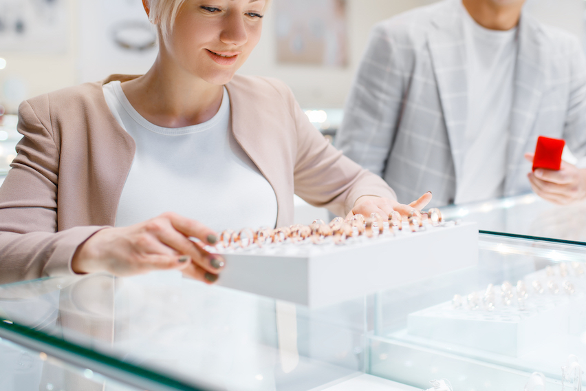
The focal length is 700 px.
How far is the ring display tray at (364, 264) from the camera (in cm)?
79.2
